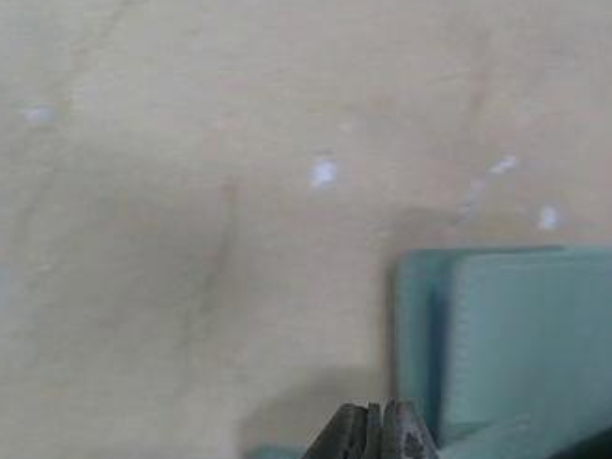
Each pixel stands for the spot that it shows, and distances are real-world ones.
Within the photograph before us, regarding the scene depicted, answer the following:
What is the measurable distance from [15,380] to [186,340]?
0.117 ft

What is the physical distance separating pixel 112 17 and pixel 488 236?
10.8cm

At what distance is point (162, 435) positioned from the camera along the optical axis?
0.603 feet

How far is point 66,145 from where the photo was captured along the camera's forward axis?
0.17 metres

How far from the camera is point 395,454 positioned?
108 mm

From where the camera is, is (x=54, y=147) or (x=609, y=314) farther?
(x=609, y=314)

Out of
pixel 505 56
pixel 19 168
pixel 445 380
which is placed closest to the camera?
pixel 19 168

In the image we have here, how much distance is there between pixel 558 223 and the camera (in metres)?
0.23

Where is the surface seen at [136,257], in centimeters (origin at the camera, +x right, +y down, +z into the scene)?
(-3.6, 0.6, 18.1)

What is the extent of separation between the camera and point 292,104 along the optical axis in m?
0.19

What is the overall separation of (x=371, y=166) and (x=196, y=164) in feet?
0.14

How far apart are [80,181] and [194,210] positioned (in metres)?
0.02

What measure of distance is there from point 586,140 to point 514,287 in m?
0.06

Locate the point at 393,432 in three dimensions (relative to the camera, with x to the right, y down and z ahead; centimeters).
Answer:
(1.3, 3.1, 12.0)

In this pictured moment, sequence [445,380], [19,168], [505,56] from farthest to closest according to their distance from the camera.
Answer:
[505,56] > [445,380] > [19,168]

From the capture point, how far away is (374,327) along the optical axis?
20.4 cm

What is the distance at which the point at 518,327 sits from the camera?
0.19 m

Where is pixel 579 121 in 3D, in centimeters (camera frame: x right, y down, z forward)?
(8.0, -3.2, 22.8)

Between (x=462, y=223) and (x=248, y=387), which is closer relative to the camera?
(x=248, y=387)

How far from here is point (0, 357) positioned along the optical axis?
0.17m

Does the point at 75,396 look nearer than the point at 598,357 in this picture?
Yes

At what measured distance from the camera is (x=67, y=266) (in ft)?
0.58

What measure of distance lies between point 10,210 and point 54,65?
0.03 meters
